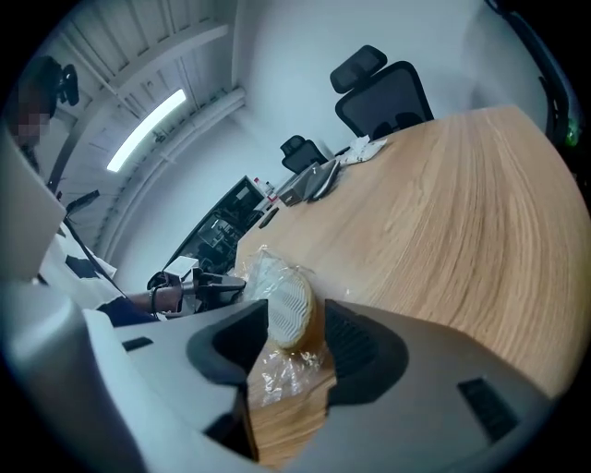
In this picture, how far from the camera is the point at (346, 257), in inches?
It's about 7 in away.

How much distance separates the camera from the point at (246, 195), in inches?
I'd estimate 111 in.

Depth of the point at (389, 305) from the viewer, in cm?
Approximately 11 cm.

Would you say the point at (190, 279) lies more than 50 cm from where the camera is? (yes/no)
no

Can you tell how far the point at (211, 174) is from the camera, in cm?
Somewhere near 243 cm.

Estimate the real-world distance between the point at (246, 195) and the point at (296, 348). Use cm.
It's about 303 cm.

